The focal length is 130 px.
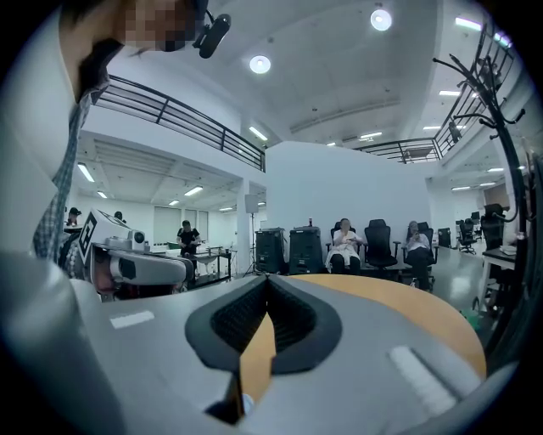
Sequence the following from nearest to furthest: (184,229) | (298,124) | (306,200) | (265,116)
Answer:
(184,229) → (306,200) → (265,116) → (298,124)

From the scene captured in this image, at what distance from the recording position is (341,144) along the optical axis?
16.578 ft

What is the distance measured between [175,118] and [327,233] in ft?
11.738

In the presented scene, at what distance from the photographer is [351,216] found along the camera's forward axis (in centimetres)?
219.6

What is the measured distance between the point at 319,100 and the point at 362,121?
6.645 ft

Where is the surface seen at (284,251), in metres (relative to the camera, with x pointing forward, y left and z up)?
(2.575, -0.269, -0.758)

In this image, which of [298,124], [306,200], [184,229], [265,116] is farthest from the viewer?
[298,124]

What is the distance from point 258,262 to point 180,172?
266.8 centimetres

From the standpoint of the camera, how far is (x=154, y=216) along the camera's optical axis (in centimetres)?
464.3

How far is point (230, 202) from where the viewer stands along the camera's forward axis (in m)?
5.334

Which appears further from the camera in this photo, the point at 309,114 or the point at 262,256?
the point at 309,114

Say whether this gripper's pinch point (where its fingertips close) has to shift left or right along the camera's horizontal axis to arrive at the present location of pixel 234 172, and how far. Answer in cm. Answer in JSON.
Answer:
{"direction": "left", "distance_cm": 77.4}

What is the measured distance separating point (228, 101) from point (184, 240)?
12.143 feet

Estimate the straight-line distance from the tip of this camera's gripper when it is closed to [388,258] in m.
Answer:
2.371

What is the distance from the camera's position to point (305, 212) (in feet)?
8.951

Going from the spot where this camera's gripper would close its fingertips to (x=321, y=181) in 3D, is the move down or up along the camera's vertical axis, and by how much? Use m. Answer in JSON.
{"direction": "up", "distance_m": 0.752}

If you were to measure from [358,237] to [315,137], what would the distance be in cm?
528.5

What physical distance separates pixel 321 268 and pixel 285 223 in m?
1.317

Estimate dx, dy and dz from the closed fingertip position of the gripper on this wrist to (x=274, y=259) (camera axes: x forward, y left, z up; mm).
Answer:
(2216, -61, -795)

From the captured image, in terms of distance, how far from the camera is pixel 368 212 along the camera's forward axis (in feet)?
6.653

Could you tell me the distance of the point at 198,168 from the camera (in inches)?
100.01

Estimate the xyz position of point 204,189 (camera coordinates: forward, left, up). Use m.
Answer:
(3.788, 2.130, 0.807)

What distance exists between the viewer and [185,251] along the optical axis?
7.179ft

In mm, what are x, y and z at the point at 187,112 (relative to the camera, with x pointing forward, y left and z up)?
(1805, 1602, 1948)

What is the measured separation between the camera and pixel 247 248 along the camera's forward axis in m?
2.642

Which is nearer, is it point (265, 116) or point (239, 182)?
point (239, 182)
